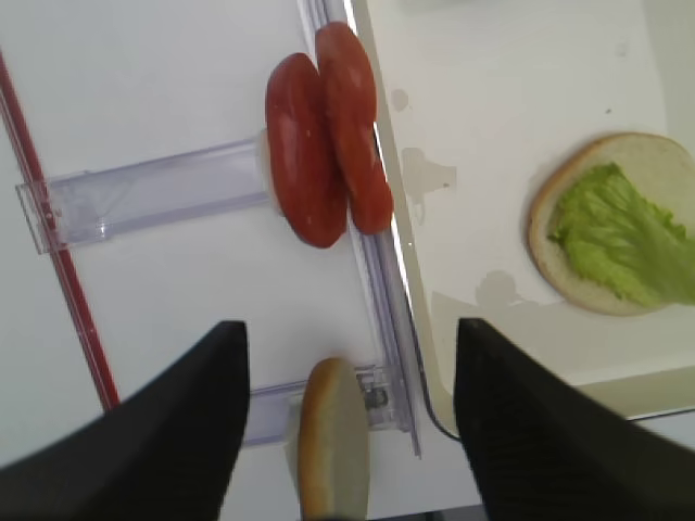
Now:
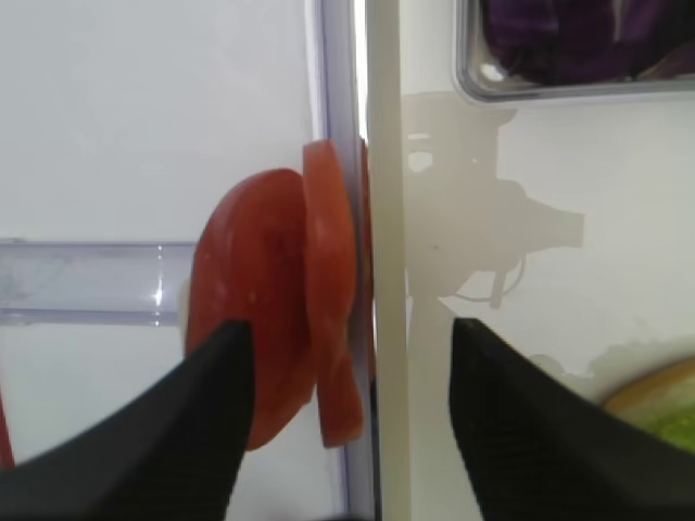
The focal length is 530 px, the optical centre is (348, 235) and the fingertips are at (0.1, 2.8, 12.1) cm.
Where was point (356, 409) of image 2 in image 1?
[389, 198]
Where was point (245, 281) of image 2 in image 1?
[304, 119]
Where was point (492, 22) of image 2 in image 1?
out of view
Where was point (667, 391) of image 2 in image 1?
[578, 164]
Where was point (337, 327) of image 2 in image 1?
[370, 137]
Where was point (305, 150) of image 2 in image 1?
[323, 31]
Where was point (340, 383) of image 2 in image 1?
[376, 178]
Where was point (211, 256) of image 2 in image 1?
[278, 106]
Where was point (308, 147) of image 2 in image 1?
[325, 27]
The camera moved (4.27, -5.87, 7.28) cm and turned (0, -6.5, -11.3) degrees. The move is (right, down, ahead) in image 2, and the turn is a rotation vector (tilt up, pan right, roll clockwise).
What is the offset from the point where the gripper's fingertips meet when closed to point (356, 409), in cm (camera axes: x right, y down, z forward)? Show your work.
Match in image 1: (389, 198)
Lens distortion: small
Without the rotation = (389, 198) rotated by (0, 6.5, 11.3) degrees = (457, 212)
Parallax in y = 212 - 409 = -197 px
Pixels from centre = 212 - 235 = -23 px
Depth = (focal length * move down - pixels from centre * move ahead) / parallax = (530 * (-5.87) - (-23) * 7.28) / (-197) = (-3111.1 - (-167.44)) / (-197) = -2943.66 / (-197) = 14.9 cm
Right of the camera = (x - centre x) * depth / focal length = (356 - 348) * 14.9 / 530 = 0.2 cm
Down from the camera = (y - centre y) * depth / focal length = (409 - 235) * 14.9 / 530 = 4.9 cm
Offset = (right, down, depth) - fingertips = (0.2, 4.9, 14.9) - (0.1, 2.8, 12.1) = (0.1, 2.1, 2.8) cm
Between the fingers? no
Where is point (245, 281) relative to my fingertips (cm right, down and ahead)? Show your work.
Match in image 1: (304, 119)
Lens distortion: small
Without the rotation = (304, 119) rotated by (0, 6.5, 11.3) degrees = (387, 119)
Parallax in y = 119 - 281 = -162 px
Pixels from centre = 119 - 235 = -116 px
Depth = (focal length * move down - pixels from centre * move ahead) / parallax = (530 * (-5.87) - (-116) * 7.28) / (-162) = (-3111.1 - (-844.48)) / (-162) = -2266.62 / (-162) = 14.0 cm
Right of the camera = (x - centre x) * depth / focal length = (245 - 348) * 14.0 / 530 = -2.7 cm
Down from the camera = (y - centre y) * depth / focal length = (281 - 235) * 14.0 / 530 = 1.2 cm
Offset = (right, down, depth) - fingertips = (-2.7, 1.2, 14.0) - (0.1, 2.8, 12.1) = (-2.8, -1.6, 1.9) cm
Between the fingers? no
